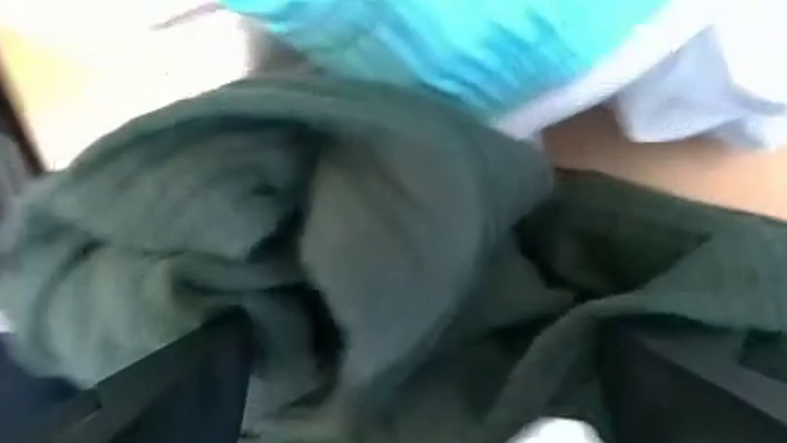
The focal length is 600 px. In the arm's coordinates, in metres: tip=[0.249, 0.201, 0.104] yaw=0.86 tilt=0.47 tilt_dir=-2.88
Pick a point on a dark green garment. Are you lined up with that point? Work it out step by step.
Dark green garment: pixel (397, 239)
Where the gripper would land: (436, 342)
Error right in the image ≈ -0.006 m
Error up in the image ≈ 0.019 m
Image right, in the arm's axes = (cos(yaw), sin(yaw)) = (cos(0.86), sin(0.86)) = (0.652, 0.758)
Image up, in the arm's axes = (-sin(yaw), cos(yaw)) = (-0.758, 0.652)
Move = error right · image right + error up · image up = -0.006 · (0.652, 0.758) + 0.019 · (-0.758, 0.652) = (-0.018, 0.008) m
New position = tip + move = (0.249, 0.201) + (-0.018, 0.008) = (0.231, 0.209) m
Length of the move = √((-0.018)² + 0.008²) = 0.01970 m
Lined up (within 0.02 m)? 0.01970 < 0.02, so yes
